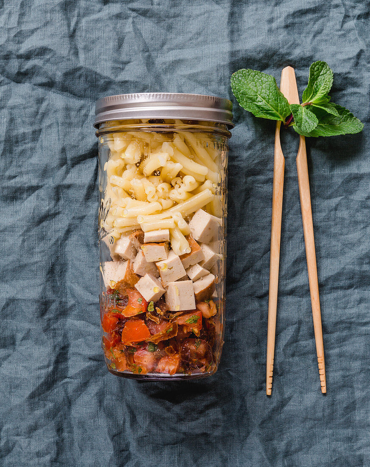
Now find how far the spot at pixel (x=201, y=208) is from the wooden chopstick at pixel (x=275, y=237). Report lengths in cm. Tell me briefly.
Estimated: 7.6 cm.
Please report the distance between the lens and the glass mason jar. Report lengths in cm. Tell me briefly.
35.2 cm, roughly.
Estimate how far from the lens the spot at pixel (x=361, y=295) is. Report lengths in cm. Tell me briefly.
Maybe 43.0 cm.
